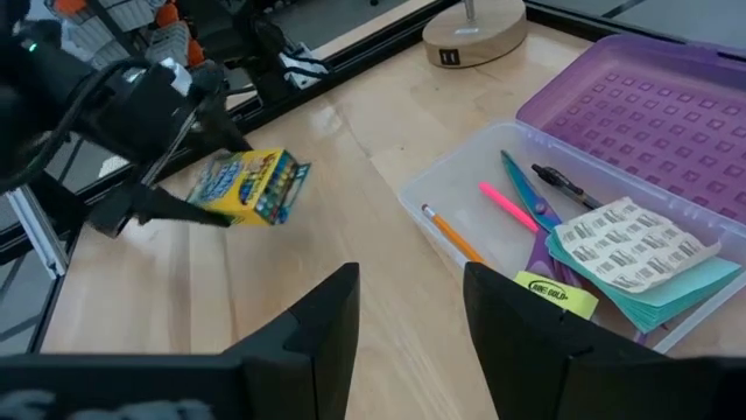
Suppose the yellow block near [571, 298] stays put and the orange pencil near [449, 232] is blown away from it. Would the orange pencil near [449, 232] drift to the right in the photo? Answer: no
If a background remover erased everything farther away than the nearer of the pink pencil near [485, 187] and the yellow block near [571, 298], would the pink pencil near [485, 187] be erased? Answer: yes
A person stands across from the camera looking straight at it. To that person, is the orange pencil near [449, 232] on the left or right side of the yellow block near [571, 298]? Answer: right
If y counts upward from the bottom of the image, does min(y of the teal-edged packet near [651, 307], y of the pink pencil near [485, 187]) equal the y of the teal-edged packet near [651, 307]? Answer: yes
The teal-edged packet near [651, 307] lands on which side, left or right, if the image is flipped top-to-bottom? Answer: right
